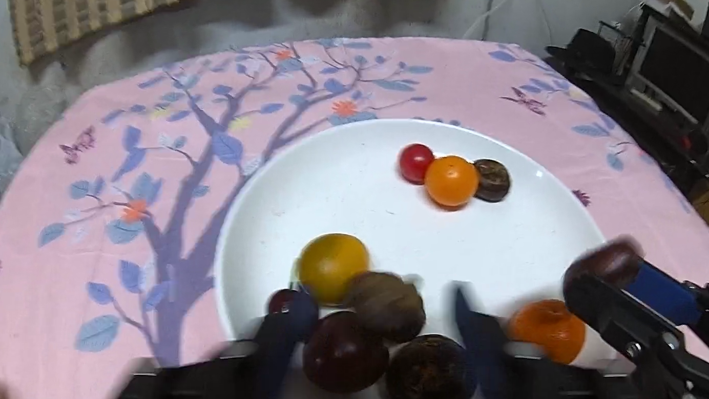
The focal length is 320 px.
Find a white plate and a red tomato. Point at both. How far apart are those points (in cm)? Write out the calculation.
White plate: pixel (339, 180), depth: about 23.8 cm
Red tomato: pixel (416, 157), depth: about 23.7 cm
Gap in the image plane: about 6.1 cm
Depth gap = 23.8 - 23.7 = 0.1 cm
Straight-line distance = sqrt(gap in the image plane^2 + depth gap^2) = sqrt(6.1^2 + 0.1^2) = 6.1 cm
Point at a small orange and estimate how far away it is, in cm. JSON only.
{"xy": [544, 323], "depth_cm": 13.6}
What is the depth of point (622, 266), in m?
0.102
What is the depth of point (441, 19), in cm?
89.0
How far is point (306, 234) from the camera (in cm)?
20.4
